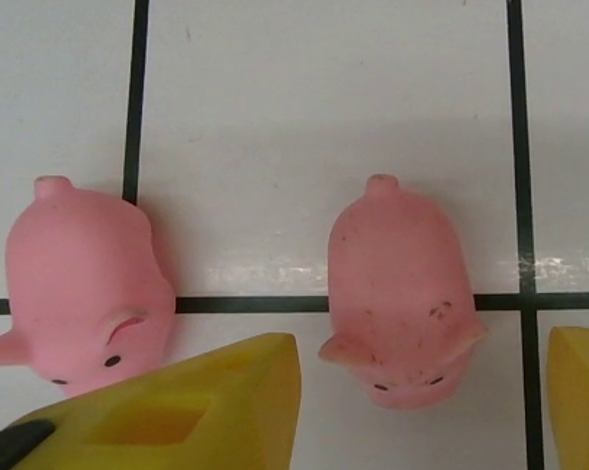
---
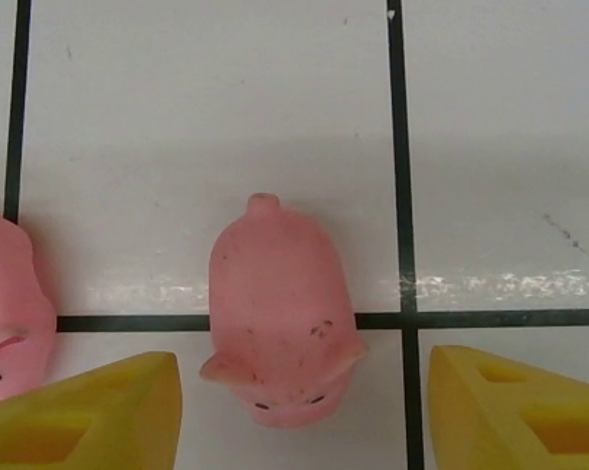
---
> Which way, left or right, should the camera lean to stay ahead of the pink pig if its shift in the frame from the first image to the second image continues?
left
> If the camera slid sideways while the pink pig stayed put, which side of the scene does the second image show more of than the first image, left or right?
right
